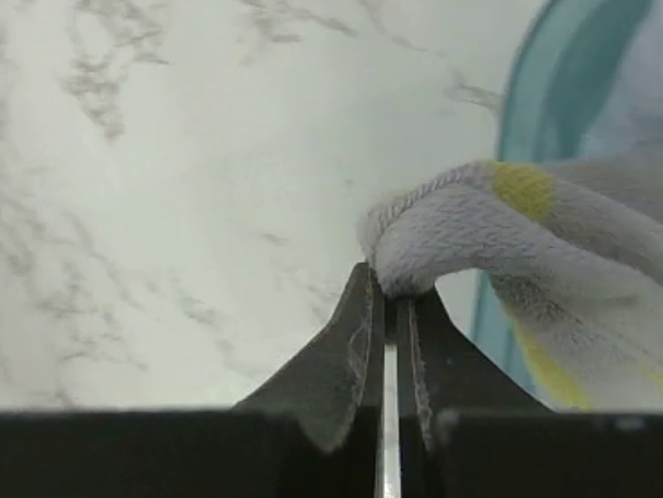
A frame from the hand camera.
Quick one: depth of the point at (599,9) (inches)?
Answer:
8.8 in
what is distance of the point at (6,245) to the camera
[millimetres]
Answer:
415 mm
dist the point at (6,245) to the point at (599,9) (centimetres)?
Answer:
34.2 cm
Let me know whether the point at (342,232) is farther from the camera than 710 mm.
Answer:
no
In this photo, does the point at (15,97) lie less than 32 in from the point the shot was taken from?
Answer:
yes
